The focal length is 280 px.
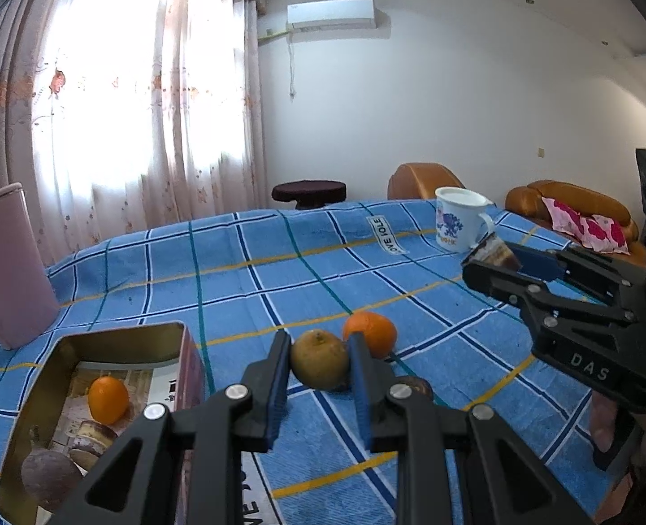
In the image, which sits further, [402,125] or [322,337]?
[402,125]

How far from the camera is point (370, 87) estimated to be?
2100mm

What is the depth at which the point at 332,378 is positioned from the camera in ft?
0.334

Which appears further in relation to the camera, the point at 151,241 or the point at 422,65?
the point at 422,65

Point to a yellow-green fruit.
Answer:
(319,363)

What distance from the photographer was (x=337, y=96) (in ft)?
7.163

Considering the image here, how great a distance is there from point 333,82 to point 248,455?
8.769 ft

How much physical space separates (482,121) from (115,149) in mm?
2806

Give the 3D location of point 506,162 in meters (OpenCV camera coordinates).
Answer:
(1.809, -0.996, 2.123)

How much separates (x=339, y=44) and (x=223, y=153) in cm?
149.7

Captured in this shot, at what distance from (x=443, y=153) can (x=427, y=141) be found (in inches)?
7.42

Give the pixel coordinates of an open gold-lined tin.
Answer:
(41, 413)

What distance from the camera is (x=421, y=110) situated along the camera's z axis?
2107mm

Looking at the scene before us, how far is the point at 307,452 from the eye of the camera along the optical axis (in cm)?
14.4

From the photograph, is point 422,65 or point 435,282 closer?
point 435,282

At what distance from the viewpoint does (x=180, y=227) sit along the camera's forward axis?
15.86 inches

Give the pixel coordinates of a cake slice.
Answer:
(91, 439)

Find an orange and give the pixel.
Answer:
(370, 332)

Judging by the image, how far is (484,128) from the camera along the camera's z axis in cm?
204.5

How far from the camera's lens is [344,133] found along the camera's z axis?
2319 mm

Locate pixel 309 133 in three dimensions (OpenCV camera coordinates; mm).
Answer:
(-118, -1204, 2364)
